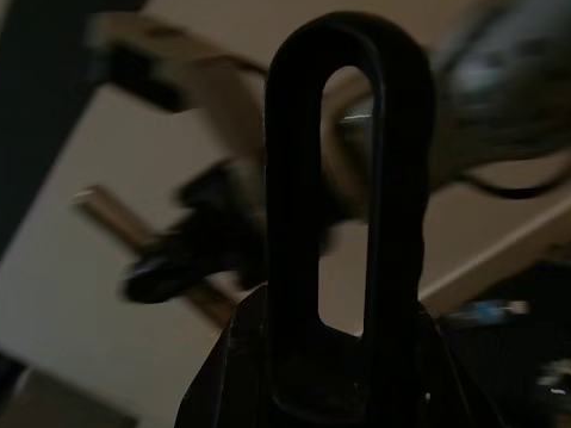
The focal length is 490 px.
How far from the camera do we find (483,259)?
33.04 inches

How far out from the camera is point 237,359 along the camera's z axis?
7.1 cm

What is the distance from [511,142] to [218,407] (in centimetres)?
21.5

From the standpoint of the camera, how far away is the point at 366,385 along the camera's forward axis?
0.070m

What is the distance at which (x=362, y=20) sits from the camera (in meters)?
0.067

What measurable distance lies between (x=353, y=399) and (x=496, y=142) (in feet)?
0.651

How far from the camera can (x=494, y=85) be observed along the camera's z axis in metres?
0.222

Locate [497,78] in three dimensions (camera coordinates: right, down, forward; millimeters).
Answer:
(96, -62, 221)

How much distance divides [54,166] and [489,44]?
0.898 metres

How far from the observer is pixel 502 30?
0.724ft

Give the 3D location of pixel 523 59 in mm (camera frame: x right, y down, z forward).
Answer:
(105, -68, 216)

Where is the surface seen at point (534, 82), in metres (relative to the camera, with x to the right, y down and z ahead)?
(0.111, -0.058, 0.217)

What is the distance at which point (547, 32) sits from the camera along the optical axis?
21.0cm

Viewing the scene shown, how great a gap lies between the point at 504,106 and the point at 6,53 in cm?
87.3

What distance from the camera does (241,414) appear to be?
0.062 metres

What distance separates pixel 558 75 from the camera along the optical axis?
0.214m
